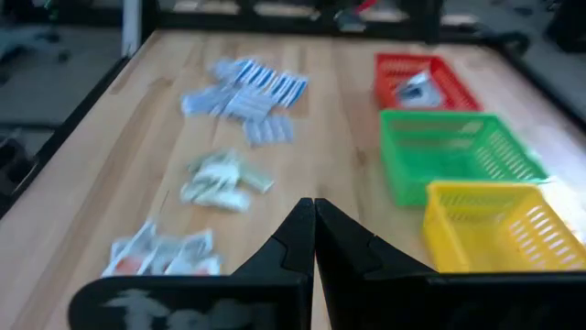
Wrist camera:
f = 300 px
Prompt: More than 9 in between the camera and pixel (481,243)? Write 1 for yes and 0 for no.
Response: 1

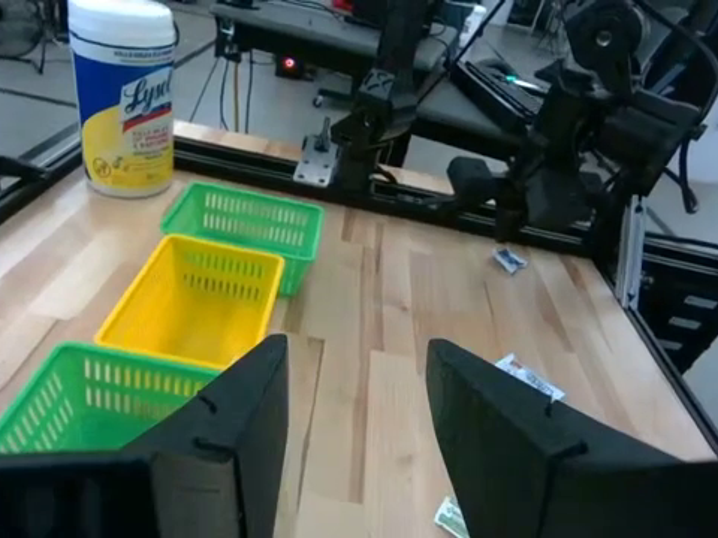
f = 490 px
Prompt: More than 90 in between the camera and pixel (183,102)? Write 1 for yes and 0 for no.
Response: 1

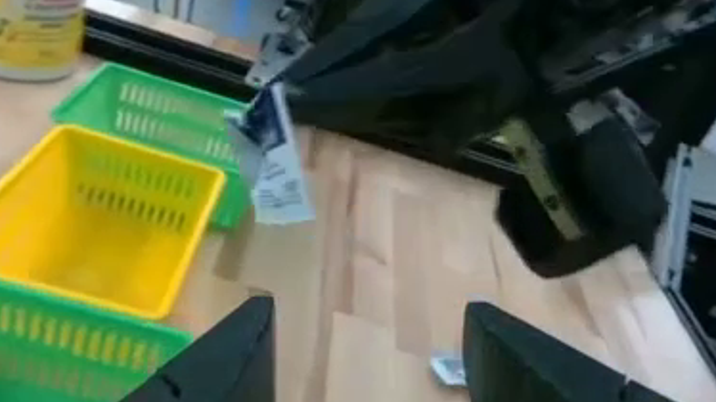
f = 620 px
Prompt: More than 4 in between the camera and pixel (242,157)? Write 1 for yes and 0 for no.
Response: 1

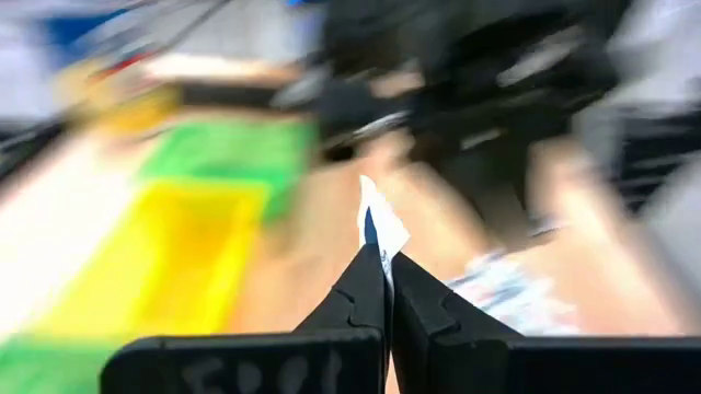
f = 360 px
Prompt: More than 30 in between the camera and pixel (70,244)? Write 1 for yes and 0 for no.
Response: 0

